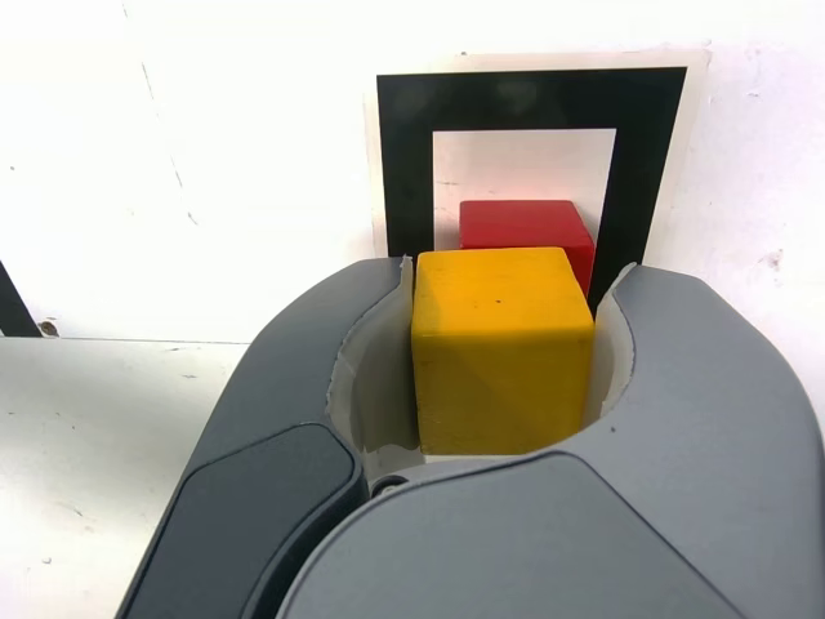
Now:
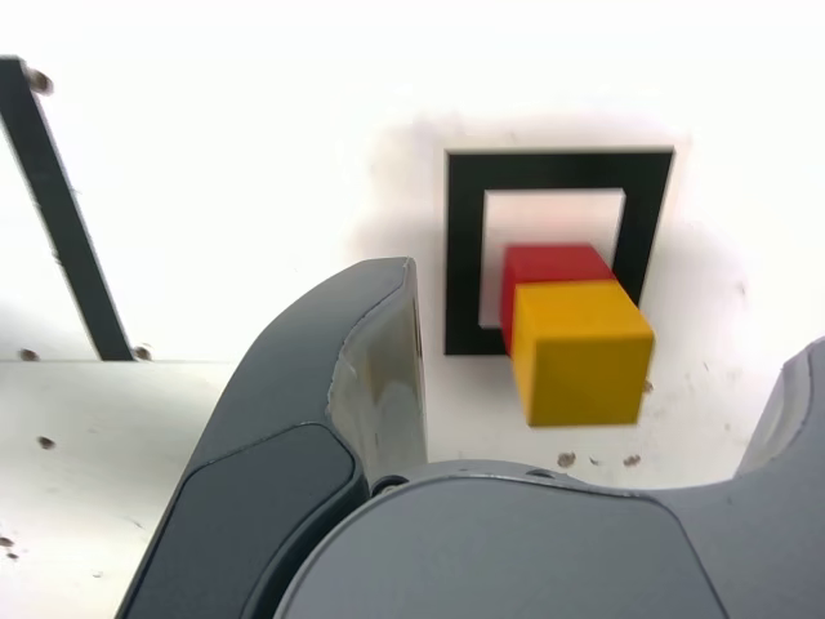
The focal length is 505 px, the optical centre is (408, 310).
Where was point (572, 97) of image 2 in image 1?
out of view
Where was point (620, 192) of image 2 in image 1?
[613, 133]
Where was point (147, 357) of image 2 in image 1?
[54, 333]
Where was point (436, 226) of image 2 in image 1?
[374, 181]
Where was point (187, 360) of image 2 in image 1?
[102, 341]
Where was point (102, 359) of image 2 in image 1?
[5, 335]
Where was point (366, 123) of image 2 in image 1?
[271, 41]
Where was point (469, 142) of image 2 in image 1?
[407, 65]
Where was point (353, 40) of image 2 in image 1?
out of view
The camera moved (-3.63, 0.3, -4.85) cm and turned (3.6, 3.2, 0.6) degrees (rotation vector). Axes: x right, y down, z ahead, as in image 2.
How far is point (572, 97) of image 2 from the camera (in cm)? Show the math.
Same point in image 1: out of view, so can't triangulate
Depth ≈ 20.4 cm
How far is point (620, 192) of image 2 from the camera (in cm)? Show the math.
Same point in image 1: (613, 133)
Lens distortion: small
With the camera's turn undone = (613, 133) rotated by (-3.6, -3.2, -0.6) degrees = (576, 169)
Shift in x = 576 − 620 = -44 px
Pixels from centre = 576 − 408 = 168 px
Depth = (focal length × move right − pixels from centre × move ahead) ÷ shift = (505 × (-3.63) − 168 × (-4.85)) ÷ (-44) = (-1833.15 − (-814.8)) ÷ (-44) = -1018.35 ÷ (-44) = 23.1 cm
